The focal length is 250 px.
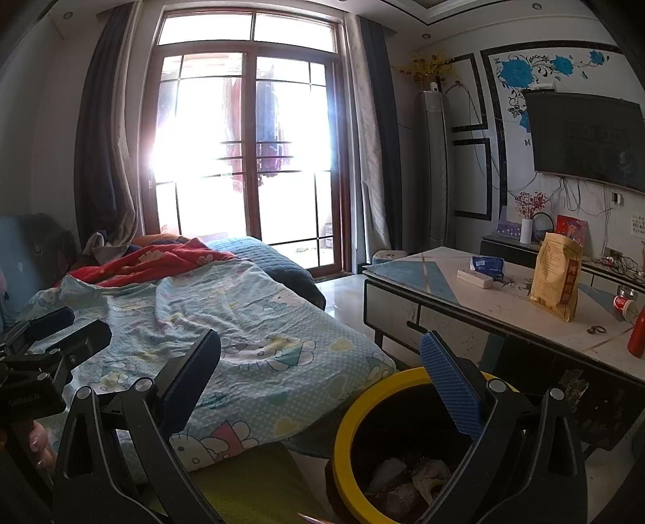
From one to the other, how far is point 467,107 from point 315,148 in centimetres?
165.3

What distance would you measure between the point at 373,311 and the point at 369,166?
1.360 meters

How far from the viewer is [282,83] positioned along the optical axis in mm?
1740

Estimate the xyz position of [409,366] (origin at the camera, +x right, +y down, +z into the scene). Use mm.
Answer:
(399, 461, 1007)

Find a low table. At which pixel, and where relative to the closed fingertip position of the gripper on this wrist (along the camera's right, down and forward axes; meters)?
(504, 306), offset (0.596, 0.100, 0.510)

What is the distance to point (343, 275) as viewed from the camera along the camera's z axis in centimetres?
236.4

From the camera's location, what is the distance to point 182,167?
5.109ft

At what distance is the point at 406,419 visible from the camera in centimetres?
32.4

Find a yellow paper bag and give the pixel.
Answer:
[558,274]

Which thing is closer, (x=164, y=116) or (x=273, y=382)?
(x=273, y=382)

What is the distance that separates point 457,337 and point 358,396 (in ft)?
1.943

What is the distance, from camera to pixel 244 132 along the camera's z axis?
5.537 feet

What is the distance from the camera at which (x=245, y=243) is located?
4.781 ft

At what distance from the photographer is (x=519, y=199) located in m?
1.528

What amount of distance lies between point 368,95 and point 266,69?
930 mm

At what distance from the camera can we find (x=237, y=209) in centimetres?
186.7

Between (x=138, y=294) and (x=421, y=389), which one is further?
(x=138, y=294)

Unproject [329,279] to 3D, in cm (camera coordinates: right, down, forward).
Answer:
(7.0, 13.5, 226.3)

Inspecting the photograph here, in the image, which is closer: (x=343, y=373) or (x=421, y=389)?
(x=343, y=373)

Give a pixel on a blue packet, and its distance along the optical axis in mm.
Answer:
[487, 264], 890 mm
